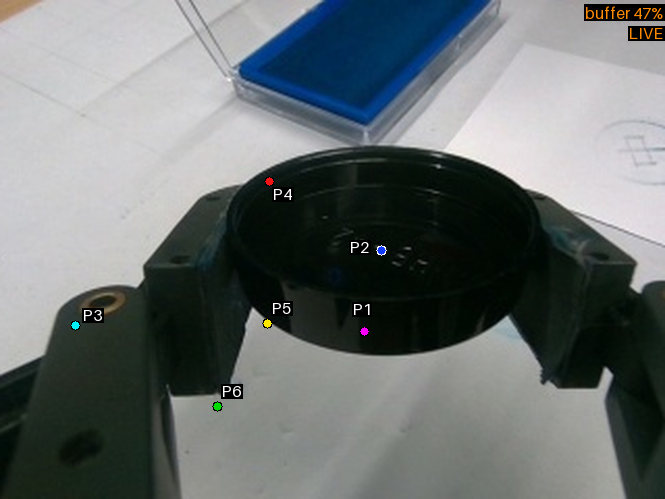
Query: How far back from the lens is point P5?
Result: 16.3 cm
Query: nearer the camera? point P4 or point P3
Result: Point P3
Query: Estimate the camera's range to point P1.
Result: 7.0 cm
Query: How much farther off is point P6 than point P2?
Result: 4.7 cm
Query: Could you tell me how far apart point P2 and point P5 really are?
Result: 7.7 cm
